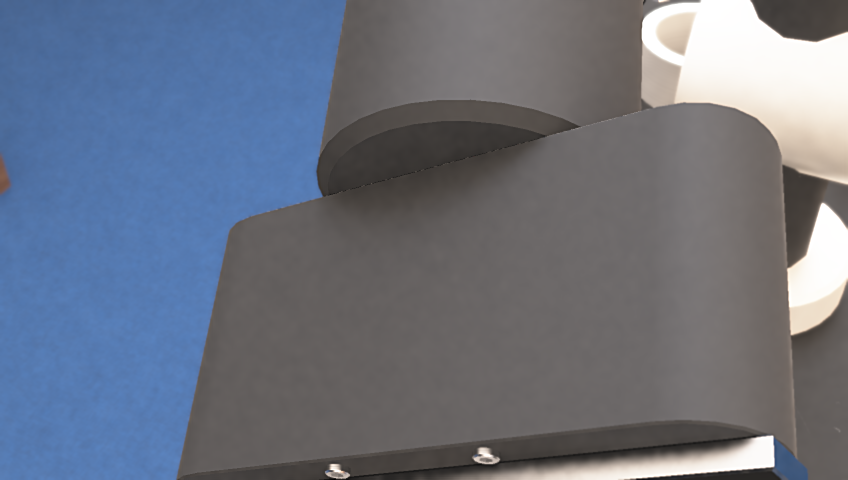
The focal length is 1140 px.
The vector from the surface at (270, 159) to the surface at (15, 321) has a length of 61.3 cm.
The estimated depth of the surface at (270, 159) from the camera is 236.0 cm.
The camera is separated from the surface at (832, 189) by 84.5 cm.
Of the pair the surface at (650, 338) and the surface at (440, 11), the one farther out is the surface at (440, 11).
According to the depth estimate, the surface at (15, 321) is 201.7 cm from the camera.
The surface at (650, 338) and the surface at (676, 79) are 73.2 cm apart.
